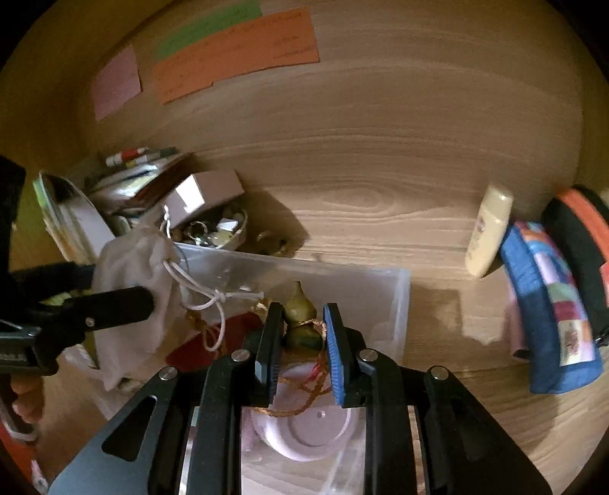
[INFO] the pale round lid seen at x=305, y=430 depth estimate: 0.098 m
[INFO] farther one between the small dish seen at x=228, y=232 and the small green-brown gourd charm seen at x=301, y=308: the small dish
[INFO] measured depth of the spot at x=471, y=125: 0.156 m
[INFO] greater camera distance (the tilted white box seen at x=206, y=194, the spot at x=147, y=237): the tilted white box seen at x=206, y=194
